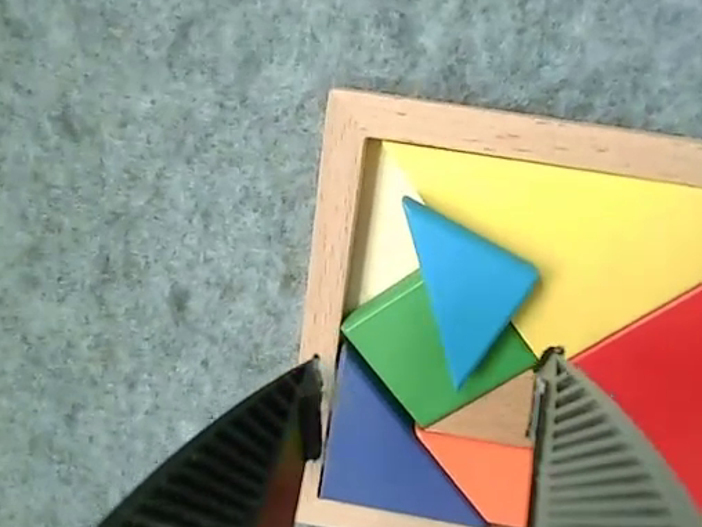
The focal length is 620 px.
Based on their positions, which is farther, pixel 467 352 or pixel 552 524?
pixel 467 352

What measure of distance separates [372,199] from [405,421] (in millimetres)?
59

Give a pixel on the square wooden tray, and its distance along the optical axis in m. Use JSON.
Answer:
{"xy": [344, 205], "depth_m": 0.148}

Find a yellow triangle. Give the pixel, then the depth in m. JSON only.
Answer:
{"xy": [619, 239], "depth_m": 0.142}

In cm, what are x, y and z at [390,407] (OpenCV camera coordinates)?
(1.0, 3.8, 16.2)

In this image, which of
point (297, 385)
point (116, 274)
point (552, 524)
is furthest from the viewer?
point (116, 274)

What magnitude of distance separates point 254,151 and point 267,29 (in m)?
0.028

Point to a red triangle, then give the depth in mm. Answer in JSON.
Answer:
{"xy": [690, 370], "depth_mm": 148}

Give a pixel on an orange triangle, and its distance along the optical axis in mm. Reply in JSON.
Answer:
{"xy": [495, 475], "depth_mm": 164}

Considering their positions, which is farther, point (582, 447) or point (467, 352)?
point (467, 352)

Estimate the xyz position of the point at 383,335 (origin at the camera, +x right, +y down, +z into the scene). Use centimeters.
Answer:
(0.8, 1.8, 15.5)

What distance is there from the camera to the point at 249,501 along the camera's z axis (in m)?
0.091

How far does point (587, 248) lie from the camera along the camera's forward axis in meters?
0.143

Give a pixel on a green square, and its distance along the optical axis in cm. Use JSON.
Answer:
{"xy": [400, 350], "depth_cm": 15.6}

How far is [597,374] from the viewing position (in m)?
0.151

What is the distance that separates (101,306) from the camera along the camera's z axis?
0.175 meters

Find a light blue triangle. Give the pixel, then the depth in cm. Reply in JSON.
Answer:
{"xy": [463, 287], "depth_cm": 14.4}

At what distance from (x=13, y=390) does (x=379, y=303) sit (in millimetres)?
117

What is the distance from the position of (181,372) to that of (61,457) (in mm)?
52

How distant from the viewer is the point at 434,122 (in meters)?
0.140

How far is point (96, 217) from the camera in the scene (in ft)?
0.546

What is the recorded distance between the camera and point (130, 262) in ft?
0.556

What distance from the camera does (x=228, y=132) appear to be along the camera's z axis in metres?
0.155
